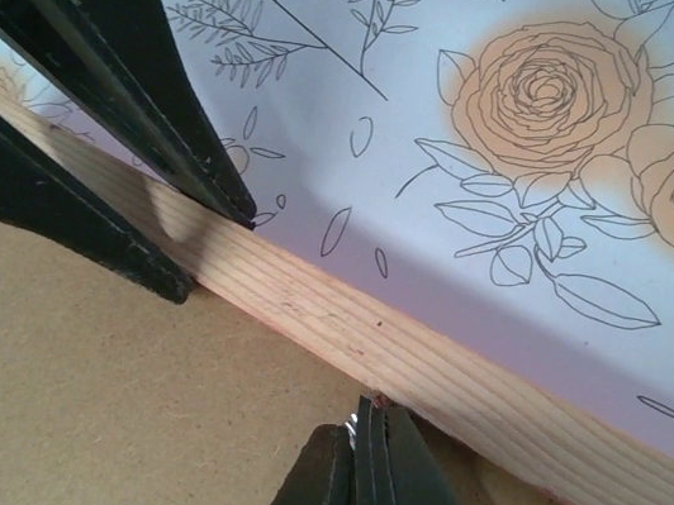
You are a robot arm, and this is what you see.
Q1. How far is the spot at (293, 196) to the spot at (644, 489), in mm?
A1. 92

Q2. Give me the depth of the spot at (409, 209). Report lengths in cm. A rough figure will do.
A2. 12

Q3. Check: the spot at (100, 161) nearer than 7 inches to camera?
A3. yes

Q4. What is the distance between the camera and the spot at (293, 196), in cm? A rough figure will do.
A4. 13

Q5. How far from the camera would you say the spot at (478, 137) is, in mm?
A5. 125

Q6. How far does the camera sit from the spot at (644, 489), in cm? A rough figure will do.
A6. 8

